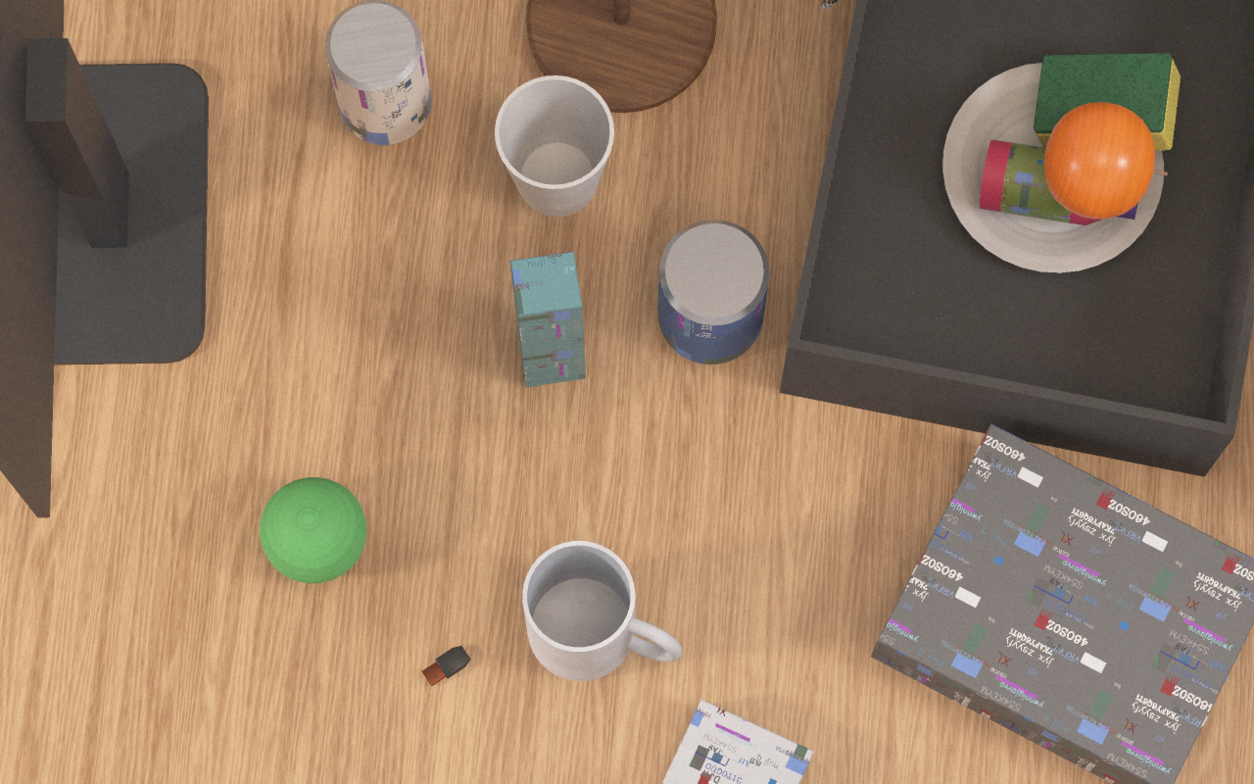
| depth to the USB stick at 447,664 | 2.29 meters. |
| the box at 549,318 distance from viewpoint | 2.19 meters. |
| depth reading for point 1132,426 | 2.25 meters. |
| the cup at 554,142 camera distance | 2.39 meters. |
